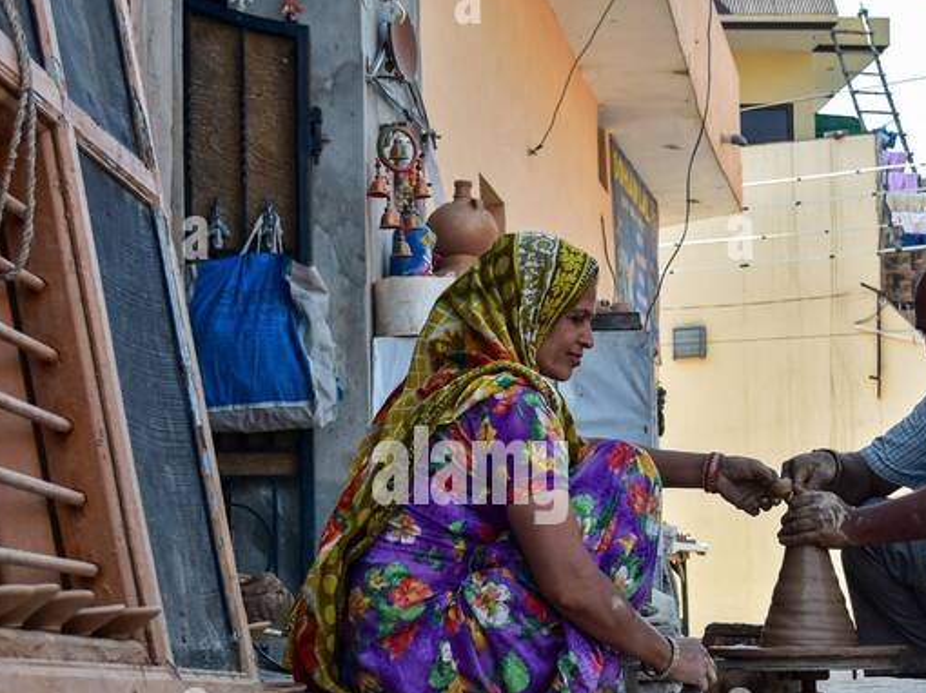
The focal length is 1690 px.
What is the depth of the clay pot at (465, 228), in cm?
534.0
